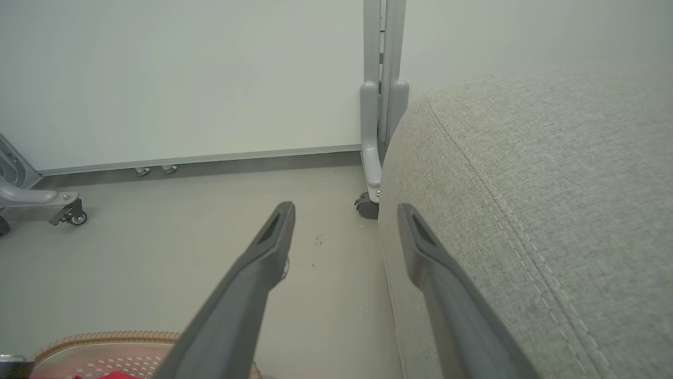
Question: The point at (613, 77) vs the point at (354, 304): is the first one nearer the camera?
Answer: Yep

Question: The point at (497, 256) vs the point at (365, 213): is the first one nearer the camera?
Answer: Yep

Question: The point at (534, 296) vs the point at (307, 38): is the first one nearer the camera?
Answer: Yep

Question: Estimate how far from the lens the point at (144, 50) is. Use centimetres. Tell me briefly.
Answer: Approximately 50.8 cm.

Question: How far is it from the point at (534, 296) over to the point at (144, 50), in centimetres? Tell me briefly.
Answer: That's roughly 70.1 cm.

Question: Distance of the point at (354, 304) relative to the point at (365, 213), in centimetres? Tell me briefly.
Answer: Best guess: 19.6 cm.

